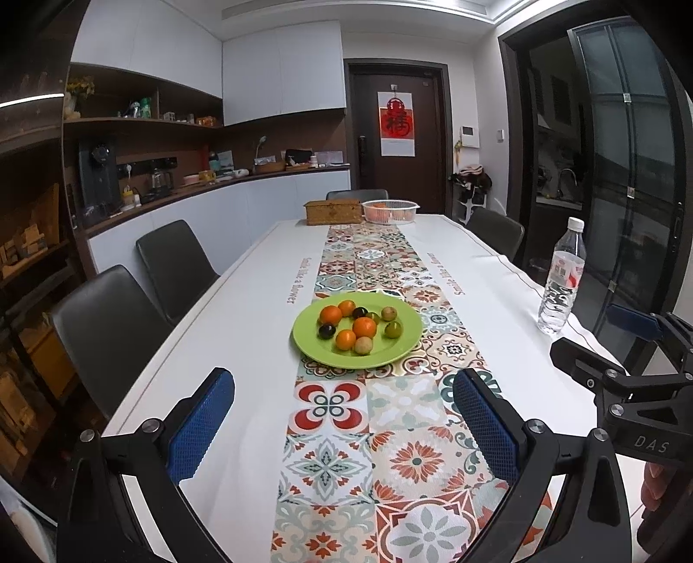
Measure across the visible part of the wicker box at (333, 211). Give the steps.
True size ~ 25.3 cm
Edges: (306, 213), (361, 210)
Size in the image = sqrt((361 - 306)**2 + (213 - 210)**2) = 55 px
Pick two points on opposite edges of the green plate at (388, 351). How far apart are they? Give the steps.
True size ~ 21.9 cm
Edges: (292, 330), (422, 330)
Size in the image = 422 - 292 = 130 px
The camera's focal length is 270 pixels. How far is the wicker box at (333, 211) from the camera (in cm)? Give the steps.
Depth = focal length * true size / size in the image = 270 * 25.3 / 55 = 124.2 cm
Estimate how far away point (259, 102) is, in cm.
165.4
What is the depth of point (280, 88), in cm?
160.1
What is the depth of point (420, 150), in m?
2.262
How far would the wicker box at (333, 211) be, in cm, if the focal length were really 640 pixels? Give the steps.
Depth = focal length * true size / size in the image = 640 * 25.3 / 55 = 294.4 cm
